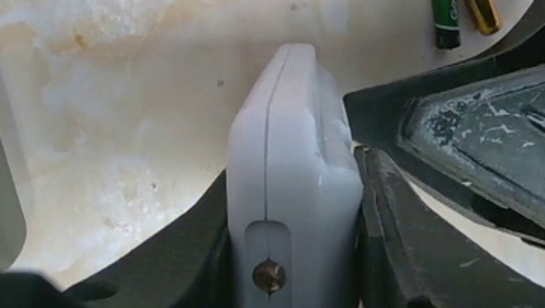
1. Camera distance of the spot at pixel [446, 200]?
0.233 m from the camera.
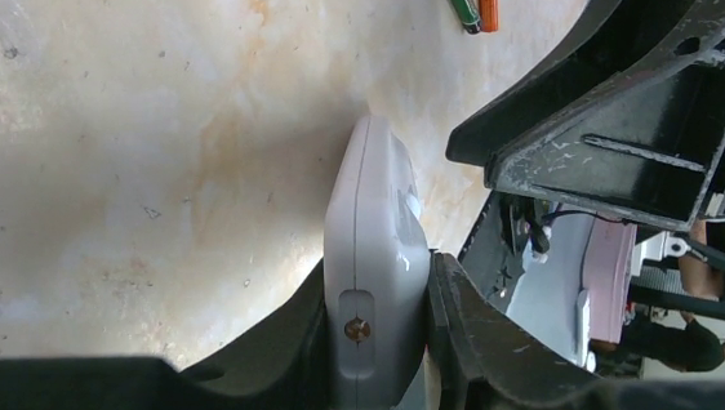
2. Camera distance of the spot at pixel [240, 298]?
0.182 m from the camera.
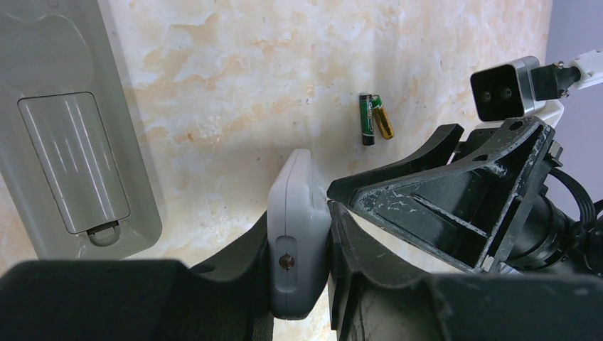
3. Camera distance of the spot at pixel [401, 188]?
0.175 m from the camera.
